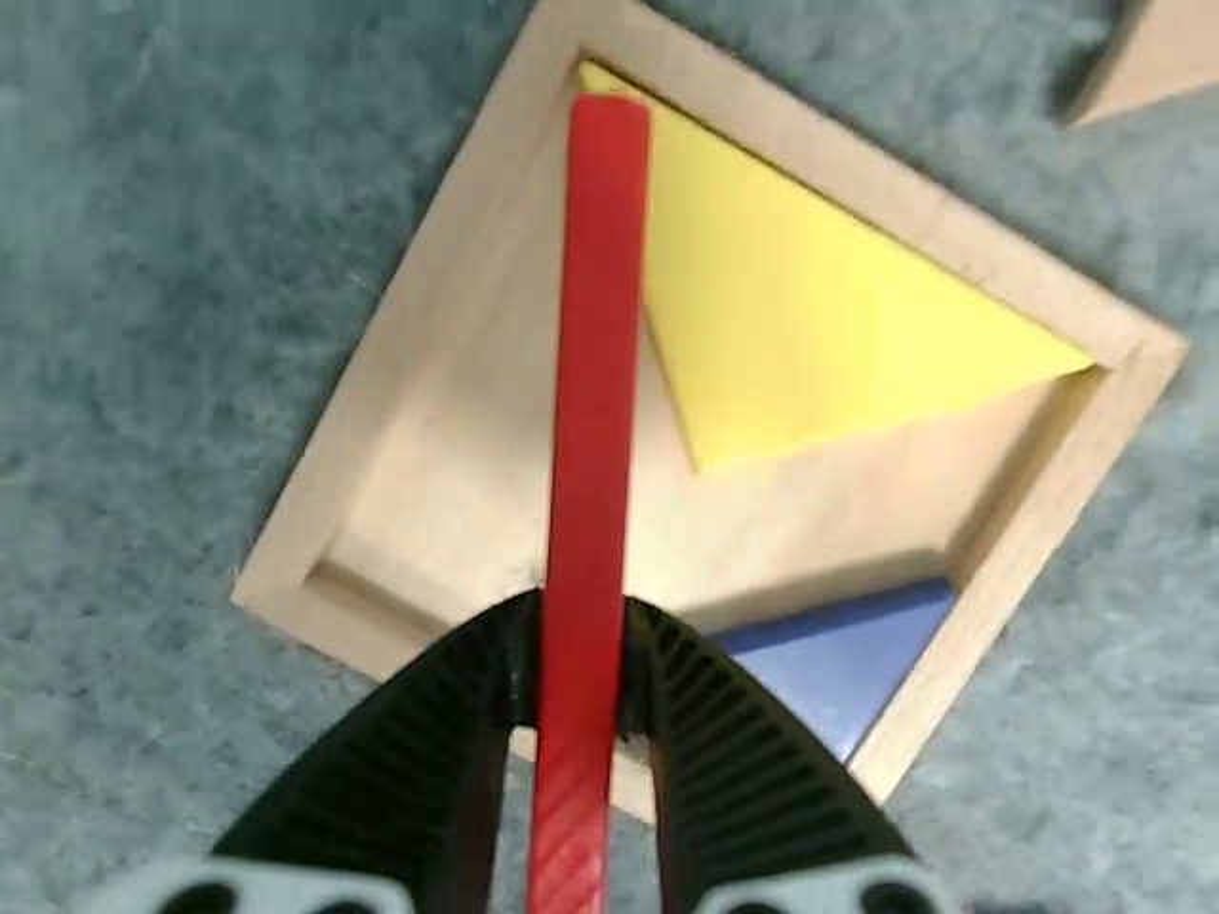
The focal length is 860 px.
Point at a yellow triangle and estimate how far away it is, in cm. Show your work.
Location: (802, 328)
Edges: (693, 457), (839, 209)
Size in pixels = sqrt((839 - 693)^2 + (457 - 209)^2) = 288 px
Physical size ≈ 4.7 cm
Depth = focal length * physical size / size in pixels = 860 * 4.7 / 288 = 14.0 cm
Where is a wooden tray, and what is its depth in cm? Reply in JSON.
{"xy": [408, 522], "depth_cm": 15.6}
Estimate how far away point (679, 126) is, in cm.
13.7
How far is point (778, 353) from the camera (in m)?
0.143
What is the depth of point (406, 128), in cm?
14.6
